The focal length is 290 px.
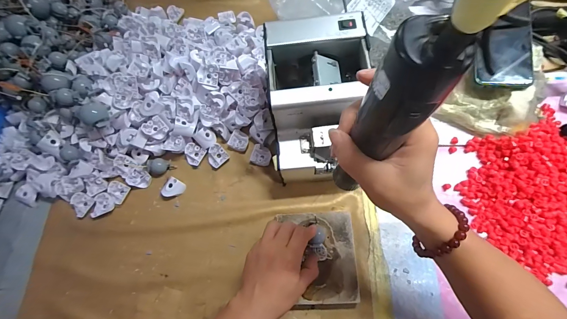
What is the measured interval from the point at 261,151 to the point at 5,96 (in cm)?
49.7

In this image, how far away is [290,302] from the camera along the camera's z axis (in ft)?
1.089

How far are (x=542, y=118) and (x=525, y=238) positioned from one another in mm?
189

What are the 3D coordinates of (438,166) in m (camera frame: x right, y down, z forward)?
(0.238, 0.011, 0.445)

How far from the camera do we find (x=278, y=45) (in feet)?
1.185

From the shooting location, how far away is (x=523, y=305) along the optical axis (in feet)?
0.778

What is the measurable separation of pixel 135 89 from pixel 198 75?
4.29 inches

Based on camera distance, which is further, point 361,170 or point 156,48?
point 156,48

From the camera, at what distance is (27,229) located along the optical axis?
0.517 meters

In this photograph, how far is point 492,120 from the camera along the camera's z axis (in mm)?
430

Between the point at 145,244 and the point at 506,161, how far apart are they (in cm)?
55.0

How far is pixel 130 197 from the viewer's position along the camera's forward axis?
0.478 metres

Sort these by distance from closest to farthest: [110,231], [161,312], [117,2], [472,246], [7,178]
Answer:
[472,246] → [161,312] → [110,231] → [7,178] → [117,2]

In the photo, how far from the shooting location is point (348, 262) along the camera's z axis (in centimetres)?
38.4

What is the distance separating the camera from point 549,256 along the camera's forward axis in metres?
0.380

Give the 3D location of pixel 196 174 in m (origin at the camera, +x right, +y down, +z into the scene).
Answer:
(-0.142, 0.025, 0.472)

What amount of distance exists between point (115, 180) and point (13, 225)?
22.9 centimetres

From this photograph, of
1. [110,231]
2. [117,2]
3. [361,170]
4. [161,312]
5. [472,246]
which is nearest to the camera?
[361,170]

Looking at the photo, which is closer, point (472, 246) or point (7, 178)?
point (472, 246)

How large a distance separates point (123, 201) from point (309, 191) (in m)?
0.306

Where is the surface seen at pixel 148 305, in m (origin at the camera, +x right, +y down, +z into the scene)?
(-0.199, 0.215, 0.428)

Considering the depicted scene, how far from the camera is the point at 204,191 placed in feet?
1.520
